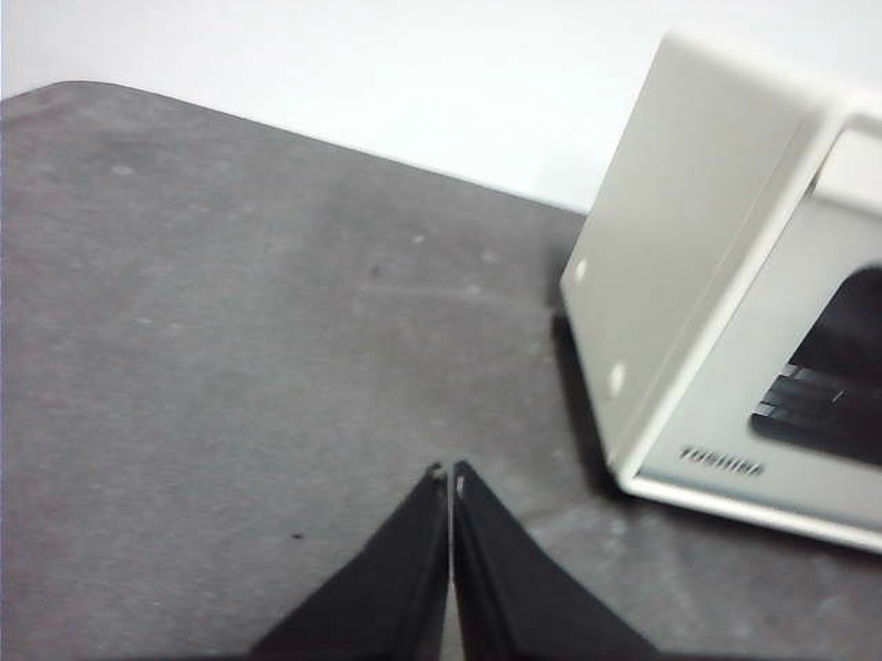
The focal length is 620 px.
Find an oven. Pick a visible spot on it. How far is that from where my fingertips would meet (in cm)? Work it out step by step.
Where the fingertips would meet: at (456, 481), depth ≈ 12.3 cm
Oven: at (717, 289), depth ≈ 24.4 cm
Forward = object depth - fingertip depth = 24.4 - 12.3 = 12.1 cm
Right of the fingertips ≈ 10.2 cm
Down from the fingertips ≈ -4.6 cm
Distance = √(forward² + right² + down²) = √(12.1² + 10.2² + (-4.6)²) = 16.5 cm
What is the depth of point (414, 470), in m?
0.297
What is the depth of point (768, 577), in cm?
30.2
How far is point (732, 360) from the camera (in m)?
0.252
